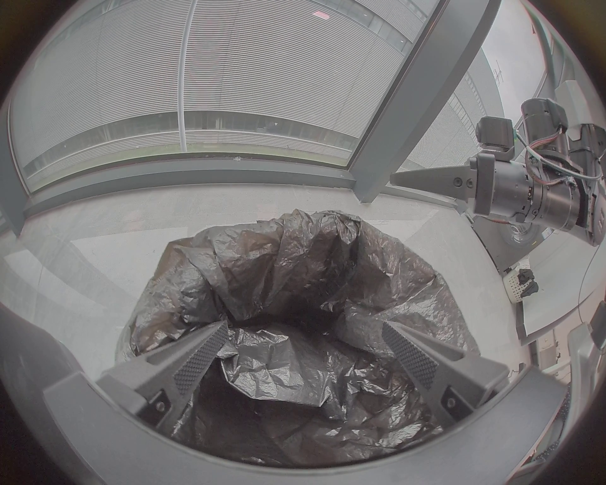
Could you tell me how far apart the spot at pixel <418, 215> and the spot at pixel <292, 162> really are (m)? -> 0.695m
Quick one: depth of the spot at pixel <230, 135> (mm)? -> 401mm
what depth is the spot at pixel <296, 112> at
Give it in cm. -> 40.4cm
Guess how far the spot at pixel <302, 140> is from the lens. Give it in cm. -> 48.7cm
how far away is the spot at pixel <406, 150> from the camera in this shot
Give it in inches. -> 16.8in
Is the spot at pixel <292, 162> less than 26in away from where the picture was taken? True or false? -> True
